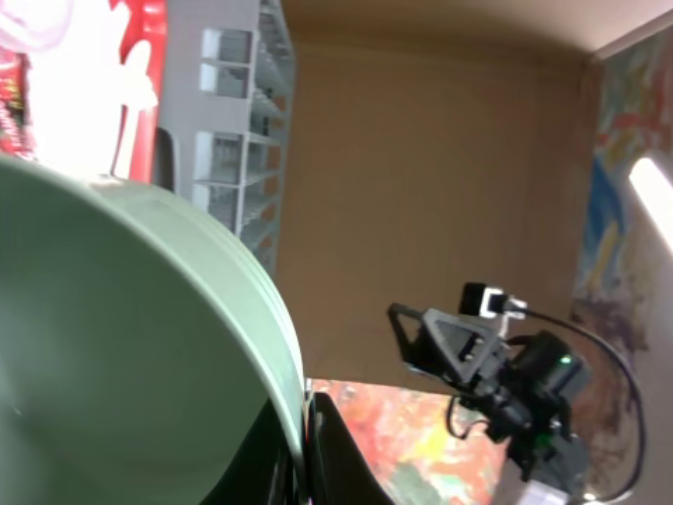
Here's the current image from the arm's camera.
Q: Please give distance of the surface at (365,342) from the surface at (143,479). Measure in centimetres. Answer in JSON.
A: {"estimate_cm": 98.6}
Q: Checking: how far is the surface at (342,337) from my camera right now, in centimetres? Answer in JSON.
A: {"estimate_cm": 109.5}
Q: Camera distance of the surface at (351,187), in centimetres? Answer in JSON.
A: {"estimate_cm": 104.7}
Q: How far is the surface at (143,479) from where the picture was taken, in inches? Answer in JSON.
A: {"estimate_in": 5.3}
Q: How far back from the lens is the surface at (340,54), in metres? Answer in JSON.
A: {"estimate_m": 1.004}
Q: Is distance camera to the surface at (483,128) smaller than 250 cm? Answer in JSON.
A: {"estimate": true}
